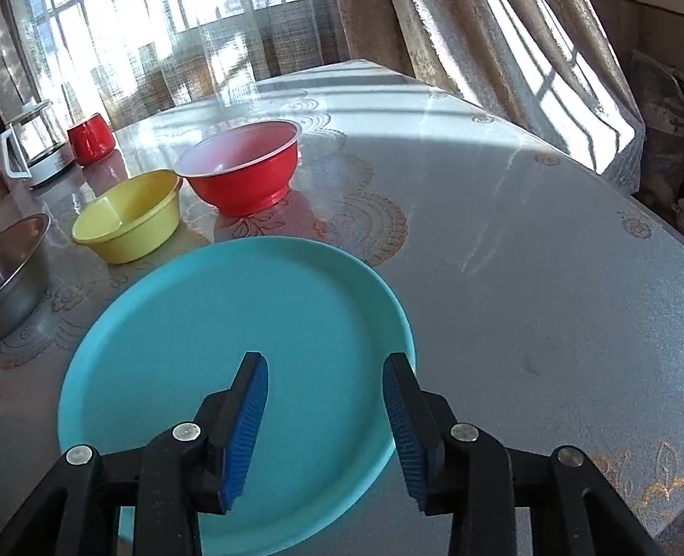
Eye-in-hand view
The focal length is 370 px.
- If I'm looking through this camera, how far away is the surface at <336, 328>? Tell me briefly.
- Maybe 7.7 in.
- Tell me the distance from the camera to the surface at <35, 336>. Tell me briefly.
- About 9.0 in.
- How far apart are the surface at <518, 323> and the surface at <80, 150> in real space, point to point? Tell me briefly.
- Estimated: 29.0 in.
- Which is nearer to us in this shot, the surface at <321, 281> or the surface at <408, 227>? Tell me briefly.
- Should be the surface at <321, 281>.
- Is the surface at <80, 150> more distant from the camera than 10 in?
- yes
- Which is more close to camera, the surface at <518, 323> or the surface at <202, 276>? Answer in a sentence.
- The surface at <518, 323> sits closer.
